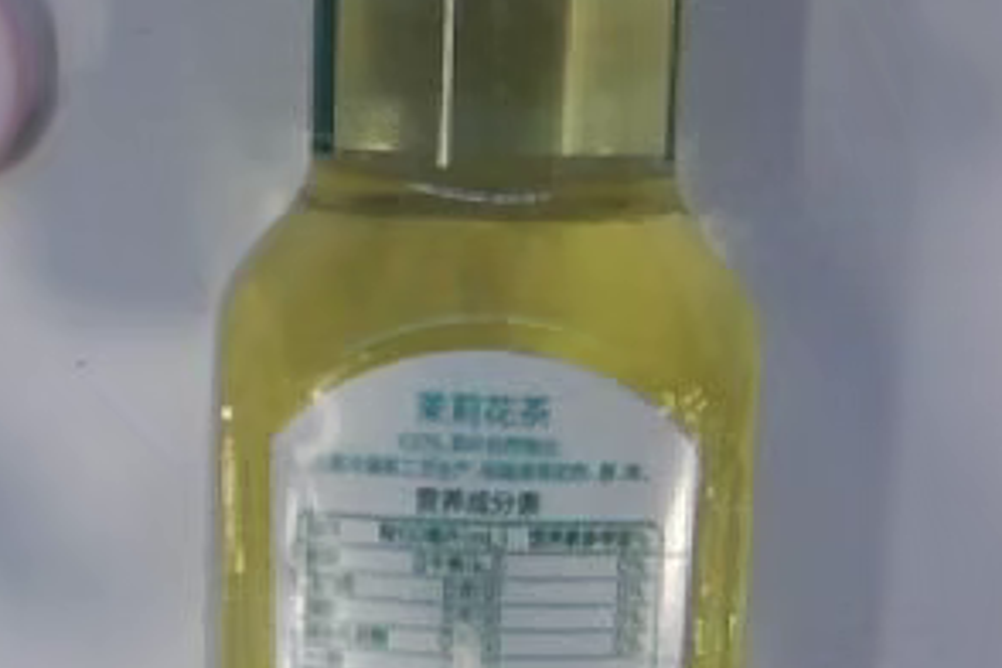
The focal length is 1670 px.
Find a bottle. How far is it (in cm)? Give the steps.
Location: (492, 345)
Endpoints: (219, 541), (747, 543)
Apparent size = √((747 - 219)² + (543 - 541)²) = 528 px
Real size ≈ 5.6 cm
Distance from the camera = focal length × real size / apparent size = 1670 × 5.6 / 528 = 17.7 cm
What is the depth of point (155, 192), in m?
0.223
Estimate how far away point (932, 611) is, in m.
0.232
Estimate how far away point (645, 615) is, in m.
0.170
